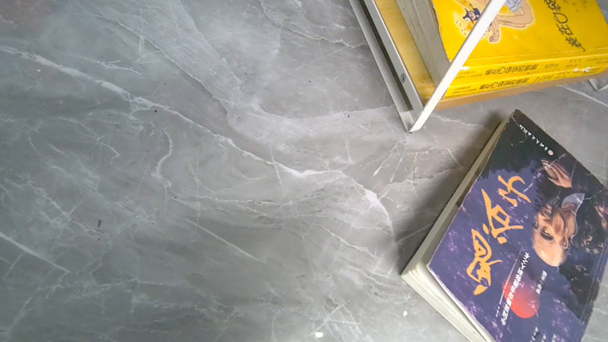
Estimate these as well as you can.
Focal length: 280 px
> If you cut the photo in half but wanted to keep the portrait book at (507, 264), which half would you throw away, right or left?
left
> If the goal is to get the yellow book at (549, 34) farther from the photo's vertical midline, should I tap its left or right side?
left
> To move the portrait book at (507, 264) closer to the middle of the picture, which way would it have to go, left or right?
left
